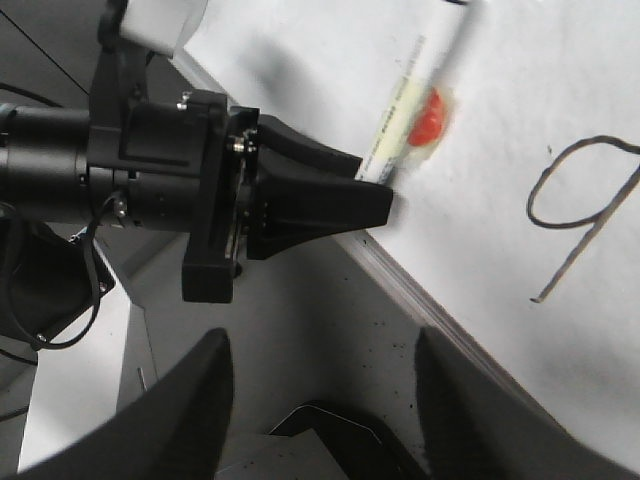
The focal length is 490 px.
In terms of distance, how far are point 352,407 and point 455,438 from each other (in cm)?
109.7

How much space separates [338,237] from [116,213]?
0.441 feet

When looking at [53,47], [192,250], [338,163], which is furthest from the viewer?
[53,47]

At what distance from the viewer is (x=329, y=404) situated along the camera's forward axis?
1147 millimetres

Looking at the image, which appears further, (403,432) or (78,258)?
(403,432)

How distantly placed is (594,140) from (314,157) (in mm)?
126

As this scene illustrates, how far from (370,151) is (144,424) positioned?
184 mm

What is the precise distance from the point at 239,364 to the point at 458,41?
46.53 inches

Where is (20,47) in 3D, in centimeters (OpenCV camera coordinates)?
(-57.0, -34.2, 92.6)

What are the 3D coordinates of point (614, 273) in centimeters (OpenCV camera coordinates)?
(11.2, 1.7, 19.0)

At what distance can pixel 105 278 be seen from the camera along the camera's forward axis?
18.90 inches

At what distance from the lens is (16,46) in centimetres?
92.3

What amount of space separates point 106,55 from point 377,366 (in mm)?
1001

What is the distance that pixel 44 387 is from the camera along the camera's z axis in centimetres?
46.8

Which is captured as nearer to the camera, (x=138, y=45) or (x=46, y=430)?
(x=138, y=45)

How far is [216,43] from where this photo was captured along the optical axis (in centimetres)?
38.2

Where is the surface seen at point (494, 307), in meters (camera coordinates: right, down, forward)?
(0.081, 0.037, 0.235)

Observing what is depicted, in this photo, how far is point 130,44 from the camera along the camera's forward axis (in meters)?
0.199

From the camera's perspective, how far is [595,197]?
0.190 m

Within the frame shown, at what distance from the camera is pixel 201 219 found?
7.52 inches

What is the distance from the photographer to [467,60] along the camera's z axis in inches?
8.59

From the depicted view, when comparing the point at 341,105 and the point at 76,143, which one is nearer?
the point at 76,143

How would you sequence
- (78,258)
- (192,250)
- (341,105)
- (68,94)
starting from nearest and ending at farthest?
(192,250)
(341,105)
(78,258)
(68,94)
